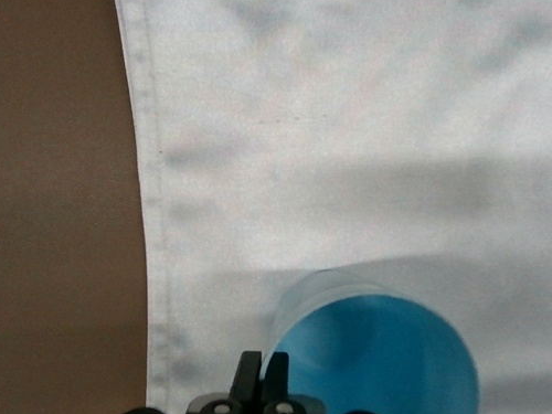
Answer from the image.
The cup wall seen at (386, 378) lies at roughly 19 centimeters from the camera.
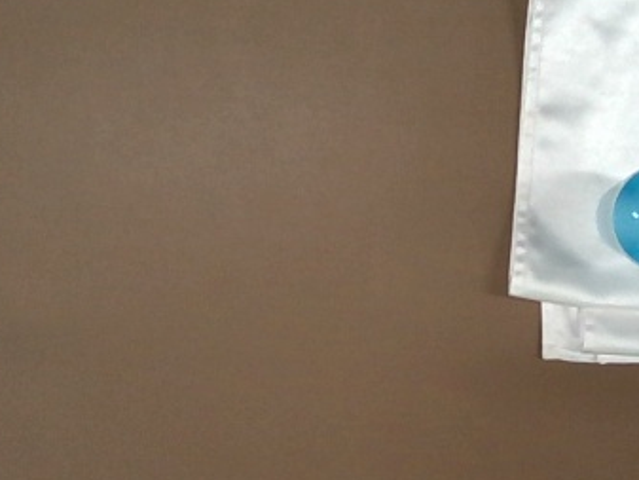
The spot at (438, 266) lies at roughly 60 centimeters from the camera.
